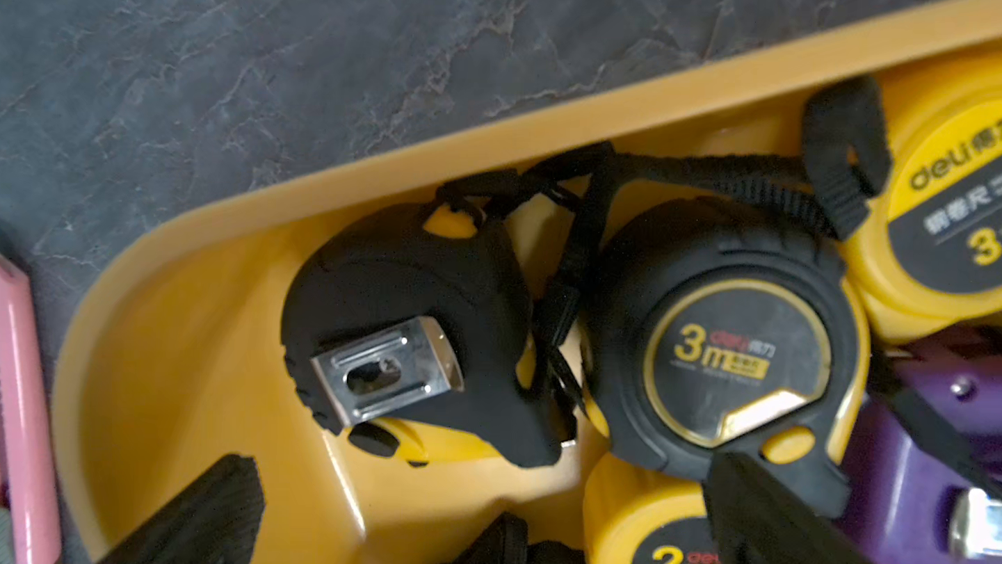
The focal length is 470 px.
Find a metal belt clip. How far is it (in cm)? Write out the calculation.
Position in the image: (414, 336)
Endpoints: (372, 333), (401, 408)
Apparent size = sqrt((401 - 372)**2 + (408 - 333)**2) = 80 px
Physical size ~ 1.8 cm
Depth = focal length * physical size / apparent size = 470 * 1.8 / 80 = 10.6 cm
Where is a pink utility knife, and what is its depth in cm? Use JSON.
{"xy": [3, 416], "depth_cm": 15.1}
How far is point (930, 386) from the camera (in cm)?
10.6
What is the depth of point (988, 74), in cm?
9.8
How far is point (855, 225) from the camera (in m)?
0.10
